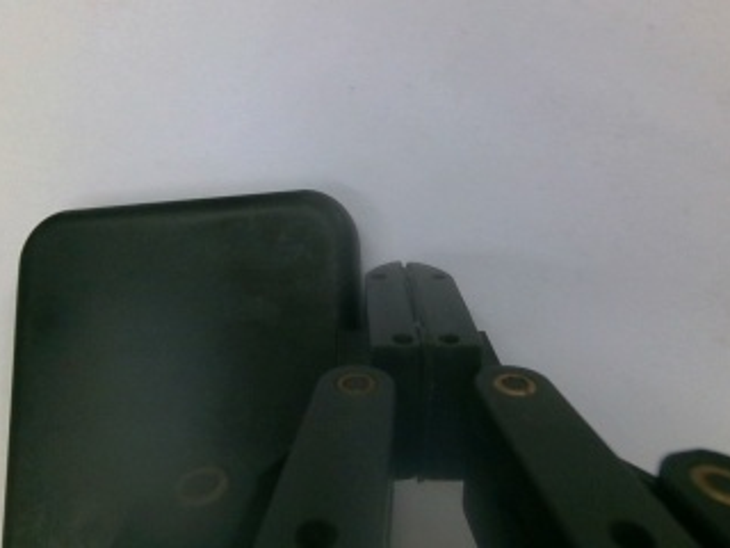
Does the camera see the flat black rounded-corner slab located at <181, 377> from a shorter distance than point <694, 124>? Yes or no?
yes
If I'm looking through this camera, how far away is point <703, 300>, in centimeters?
10.9 centimeters
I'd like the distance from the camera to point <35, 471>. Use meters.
0.086 meters
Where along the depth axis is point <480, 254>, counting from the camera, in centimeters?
11.4 centimeters
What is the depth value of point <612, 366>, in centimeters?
10.8 centimeters
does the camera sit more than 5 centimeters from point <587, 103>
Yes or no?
yes
